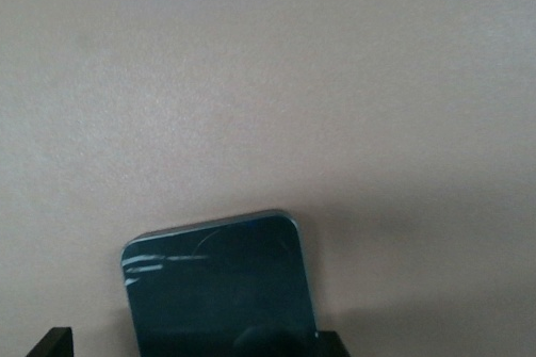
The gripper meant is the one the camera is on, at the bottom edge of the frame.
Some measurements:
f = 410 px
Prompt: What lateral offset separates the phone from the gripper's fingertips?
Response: right 0.9 cm

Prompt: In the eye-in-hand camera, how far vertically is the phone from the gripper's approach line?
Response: up 1.4 cm

